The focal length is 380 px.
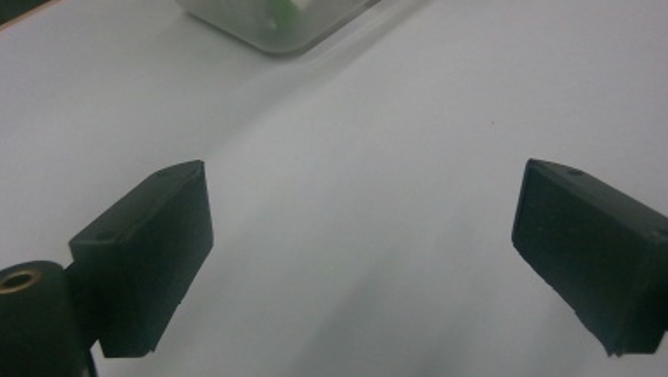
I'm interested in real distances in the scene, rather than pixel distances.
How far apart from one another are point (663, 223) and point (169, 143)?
0.658ft

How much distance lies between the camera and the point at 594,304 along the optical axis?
77 millimetres

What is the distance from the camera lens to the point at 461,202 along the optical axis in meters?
0.156

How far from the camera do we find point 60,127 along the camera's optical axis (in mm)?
220

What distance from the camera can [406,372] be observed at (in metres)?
0.119

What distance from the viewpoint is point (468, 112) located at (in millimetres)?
189

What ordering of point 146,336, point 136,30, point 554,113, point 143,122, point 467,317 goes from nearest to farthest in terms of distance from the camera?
point 146,336
point 467,317
point 554,113
point 143,122
point 136,30

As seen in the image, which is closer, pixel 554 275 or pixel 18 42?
pixel 554 275

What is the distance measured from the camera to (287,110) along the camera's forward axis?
20.5 cm

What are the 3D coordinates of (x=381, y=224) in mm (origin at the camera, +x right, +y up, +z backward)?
(20, -15, -154)

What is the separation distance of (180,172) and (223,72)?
161 millimetres

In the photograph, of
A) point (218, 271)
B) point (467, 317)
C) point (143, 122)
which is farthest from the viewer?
point (143, 122)

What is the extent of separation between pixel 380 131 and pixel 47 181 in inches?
6.78

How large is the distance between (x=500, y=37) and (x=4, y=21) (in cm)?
164.9

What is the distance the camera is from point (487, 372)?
0.116 meters

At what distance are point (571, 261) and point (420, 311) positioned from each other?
2.35 inches

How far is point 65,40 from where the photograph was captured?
284 mm

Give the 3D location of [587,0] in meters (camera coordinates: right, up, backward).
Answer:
(0.161, 0.119, -0.237)

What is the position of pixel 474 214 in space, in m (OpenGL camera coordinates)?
(0.057, -0.011, -0.152)

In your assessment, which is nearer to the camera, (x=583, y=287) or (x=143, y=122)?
(x=583, y=287)

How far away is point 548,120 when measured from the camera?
179mm

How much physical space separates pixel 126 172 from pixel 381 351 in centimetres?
15.1

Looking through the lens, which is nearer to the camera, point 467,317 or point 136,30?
point 467,317
